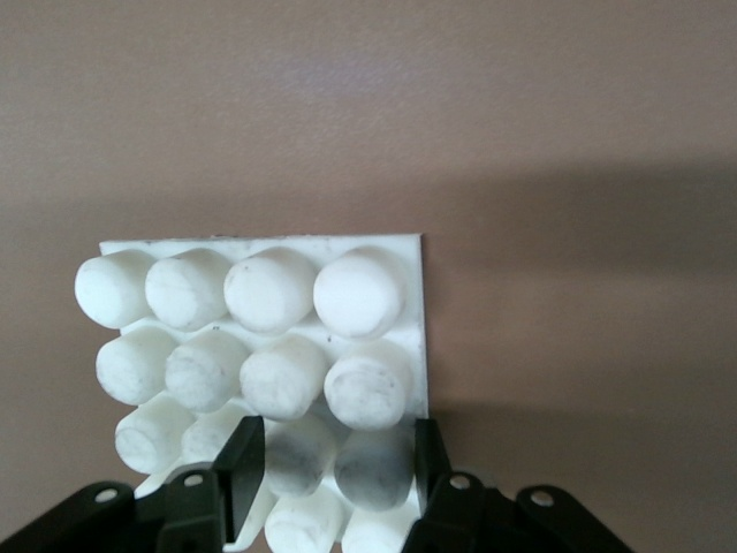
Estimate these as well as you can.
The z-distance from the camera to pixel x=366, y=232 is 5.6 inches.
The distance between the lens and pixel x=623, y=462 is 5.5 inches.
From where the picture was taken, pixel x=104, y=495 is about 4.2 inches away.
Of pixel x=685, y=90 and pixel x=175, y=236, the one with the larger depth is pixel x=175, y=236.
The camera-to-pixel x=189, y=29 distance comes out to 5.5 inches.
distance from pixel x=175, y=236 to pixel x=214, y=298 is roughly 1.4 inches
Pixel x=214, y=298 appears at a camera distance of 5.8 inches.
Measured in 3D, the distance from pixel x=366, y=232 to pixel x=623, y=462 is 4.3 inches.
